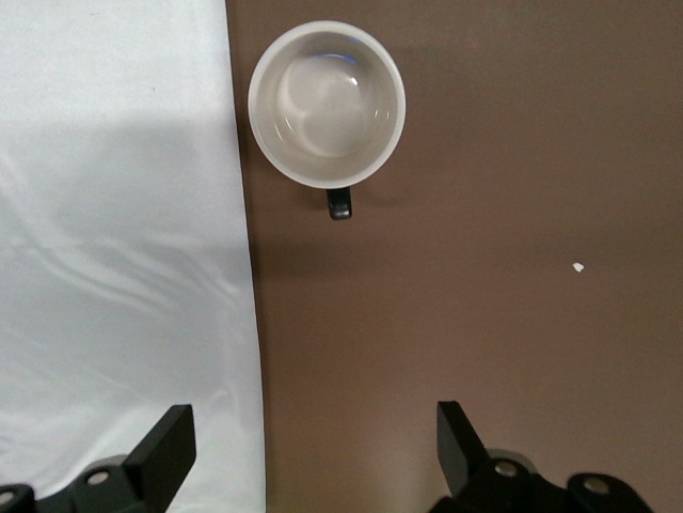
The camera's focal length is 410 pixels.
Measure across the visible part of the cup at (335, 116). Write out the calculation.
Physical size ≈ 9.4 cm
Edges: (257, 65), (391, 153)
Size in the image = √((391 - 257)² + (153 - 65)²) = 160 px
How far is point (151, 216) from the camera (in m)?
0.359
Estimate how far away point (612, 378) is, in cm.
43.1
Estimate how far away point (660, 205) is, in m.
0.359
